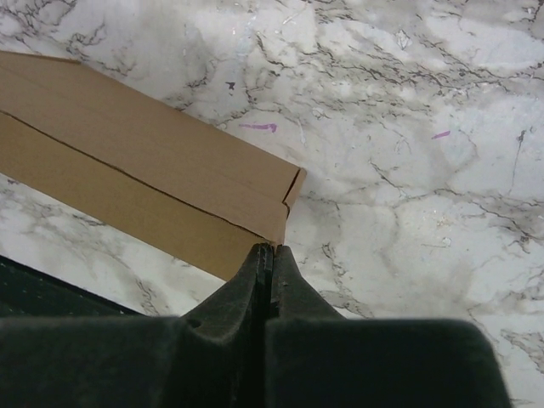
What depth does the camera see the surface at (527, 330) at in cm? No need to be exact. -> 27 cm or so.
What depth does the camera see the surface at (307, 156) at in cm? No need to be exact. -> 26 cm or so.
What depth does the camera see the surface at (66, 237) at in cm? No need to be exact. -> 32 cm or so.
What depth does the camera see the surface at (534, 169) at in cm? No need to be exact. -> 23 cm or so.
What depth does the camera see the surface at (118, 217) at in cm? No need to be exact. -> 18 cm or so.
What depth does the camera see the surface at (355, 272) at in cm? No need to be exact. -> 28 cm or so.
Find the depth of the surface at (203, 59). [cm] No need to be exact. -> About 25 cm.
